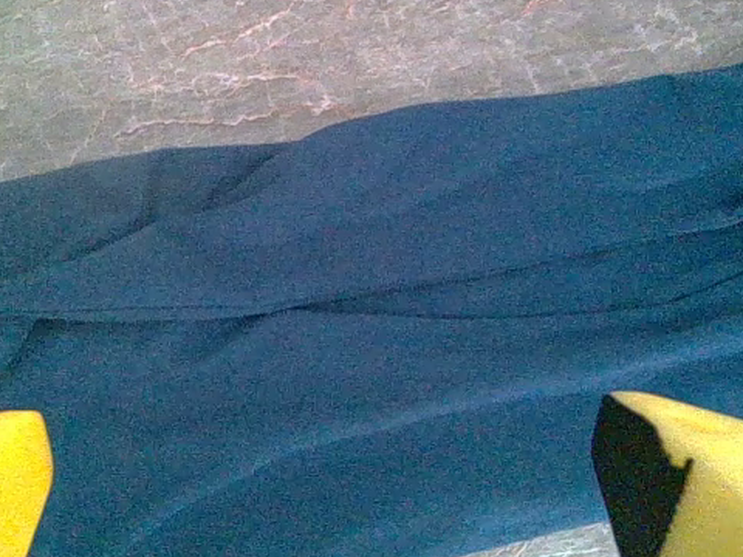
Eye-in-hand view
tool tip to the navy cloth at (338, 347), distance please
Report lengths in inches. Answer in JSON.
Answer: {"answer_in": 6.9}
